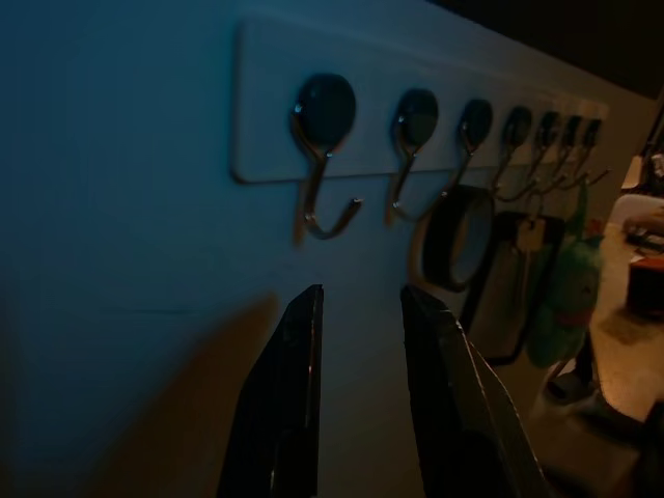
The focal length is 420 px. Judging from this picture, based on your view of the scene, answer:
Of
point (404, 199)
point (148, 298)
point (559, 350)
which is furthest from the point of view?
point (559, 350)

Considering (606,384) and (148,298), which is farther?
(606,384)

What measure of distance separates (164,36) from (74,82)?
18mm

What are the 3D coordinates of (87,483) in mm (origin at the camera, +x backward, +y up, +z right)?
(-98, -56, -58)

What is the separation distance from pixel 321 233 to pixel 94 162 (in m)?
0.062

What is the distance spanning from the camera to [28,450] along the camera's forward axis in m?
0.086

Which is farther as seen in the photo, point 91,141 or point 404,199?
point 404,199

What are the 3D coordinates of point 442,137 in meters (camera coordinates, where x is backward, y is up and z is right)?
(-0.147, 0.040, 0.040)

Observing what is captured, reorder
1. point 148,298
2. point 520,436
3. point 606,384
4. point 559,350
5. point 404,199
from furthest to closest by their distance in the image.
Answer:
point 606,384 > point 559,350 > point 404,199 > point 148,298 > point 520,436

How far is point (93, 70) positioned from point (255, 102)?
3.2cm

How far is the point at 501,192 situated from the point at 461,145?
0.180 feet

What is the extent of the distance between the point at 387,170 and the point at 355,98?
1.13 inches

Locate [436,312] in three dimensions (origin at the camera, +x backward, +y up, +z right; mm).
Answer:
(-91, -14, 23)

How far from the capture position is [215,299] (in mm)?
105

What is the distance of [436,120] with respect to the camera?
13.7 cm

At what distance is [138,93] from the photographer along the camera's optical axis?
7.6 cm

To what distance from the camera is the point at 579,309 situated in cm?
26.9

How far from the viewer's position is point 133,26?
72 mm

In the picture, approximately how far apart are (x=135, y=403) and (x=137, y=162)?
58 mm

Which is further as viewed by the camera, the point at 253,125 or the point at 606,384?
the point at 606,384

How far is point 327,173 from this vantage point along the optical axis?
0.372 ft

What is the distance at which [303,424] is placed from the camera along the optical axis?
6.9cm

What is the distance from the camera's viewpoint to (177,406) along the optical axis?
108 mm
